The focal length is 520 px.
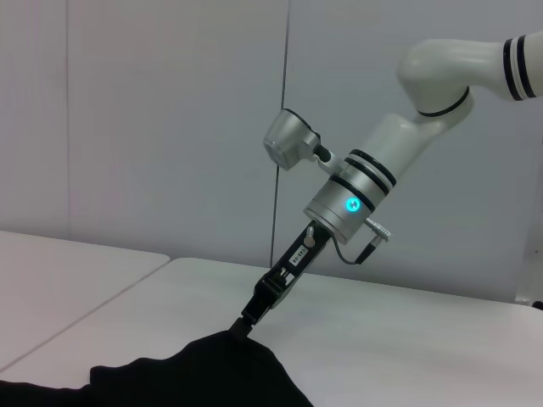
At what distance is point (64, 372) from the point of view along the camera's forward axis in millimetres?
481

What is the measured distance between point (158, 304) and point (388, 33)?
1.523 ft

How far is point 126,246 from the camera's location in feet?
2.81

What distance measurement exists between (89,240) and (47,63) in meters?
0.29

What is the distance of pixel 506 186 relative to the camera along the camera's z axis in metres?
0.70

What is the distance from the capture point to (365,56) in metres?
0.71

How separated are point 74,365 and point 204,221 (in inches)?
14.00

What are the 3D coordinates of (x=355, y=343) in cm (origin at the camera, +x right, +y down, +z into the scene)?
(10.0, 15.4, 57.8)

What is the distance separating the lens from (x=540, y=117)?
67.6 cm

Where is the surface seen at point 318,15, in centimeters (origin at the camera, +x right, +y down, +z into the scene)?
(7.2, -26.1, 71.1)

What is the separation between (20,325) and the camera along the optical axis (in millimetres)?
565

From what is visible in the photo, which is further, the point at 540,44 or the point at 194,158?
the point at 194,158

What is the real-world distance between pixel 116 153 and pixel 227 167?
0.18 metres

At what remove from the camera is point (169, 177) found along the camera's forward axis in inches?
32.02

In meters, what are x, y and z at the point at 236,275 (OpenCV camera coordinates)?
(-0.043, 0.102, 0.757)

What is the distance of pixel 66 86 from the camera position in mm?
821

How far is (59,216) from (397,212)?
551 mm

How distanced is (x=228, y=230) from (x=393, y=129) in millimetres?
385

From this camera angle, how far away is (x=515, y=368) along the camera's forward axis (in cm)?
55.1

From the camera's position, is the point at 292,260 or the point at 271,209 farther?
the point at 271,209

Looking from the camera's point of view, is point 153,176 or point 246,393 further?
point 153,176
